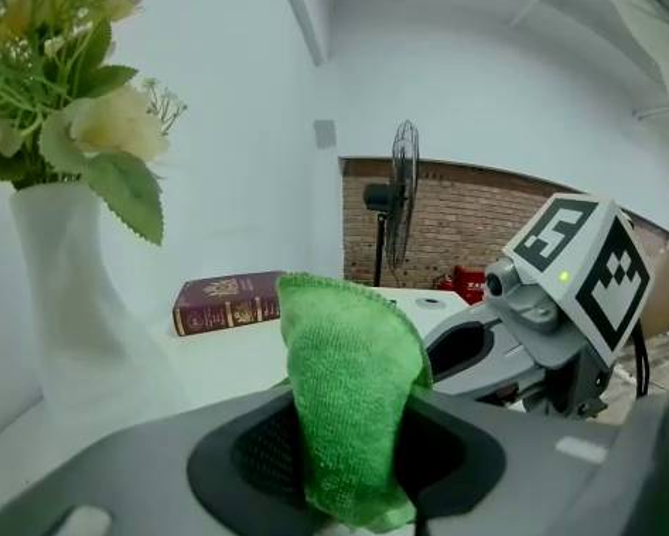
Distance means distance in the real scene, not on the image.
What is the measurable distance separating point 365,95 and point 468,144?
876mm

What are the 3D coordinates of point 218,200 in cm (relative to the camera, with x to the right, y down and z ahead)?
(-29.7, -17.8, 50.4)

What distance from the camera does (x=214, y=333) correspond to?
0.980 ft

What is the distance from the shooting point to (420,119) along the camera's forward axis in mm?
1386

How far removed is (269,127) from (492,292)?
91.0 centimetres

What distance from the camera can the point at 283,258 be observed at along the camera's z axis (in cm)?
97.2

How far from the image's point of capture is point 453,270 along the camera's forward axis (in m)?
1.834

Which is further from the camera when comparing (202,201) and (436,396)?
(202,201)

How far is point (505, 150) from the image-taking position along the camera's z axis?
1.348 meters

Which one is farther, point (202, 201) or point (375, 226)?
point (375, 226)

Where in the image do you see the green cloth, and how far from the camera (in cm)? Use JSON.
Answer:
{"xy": [350, 388], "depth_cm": 6.4}

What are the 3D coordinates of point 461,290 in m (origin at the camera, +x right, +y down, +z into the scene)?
(1.107, 0.185, 1.678)

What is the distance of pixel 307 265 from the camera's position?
137.7 cm

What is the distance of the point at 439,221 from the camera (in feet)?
5.761

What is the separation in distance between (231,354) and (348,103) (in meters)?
1.798

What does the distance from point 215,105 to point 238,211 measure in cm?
29.6

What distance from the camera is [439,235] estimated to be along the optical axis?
1783 mm
